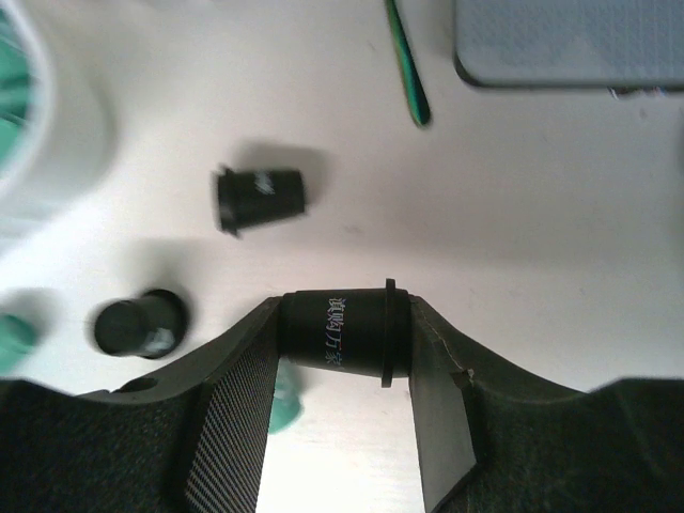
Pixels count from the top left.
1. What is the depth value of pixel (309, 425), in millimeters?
221 millimeters
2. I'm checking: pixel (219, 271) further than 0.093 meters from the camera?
Yes
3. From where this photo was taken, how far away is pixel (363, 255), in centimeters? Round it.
22 centimeters
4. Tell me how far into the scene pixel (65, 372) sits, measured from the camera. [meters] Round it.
0.22 meters
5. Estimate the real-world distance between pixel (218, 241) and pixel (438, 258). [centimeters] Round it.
12 centimeters
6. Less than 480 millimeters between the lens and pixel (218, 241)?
Yes
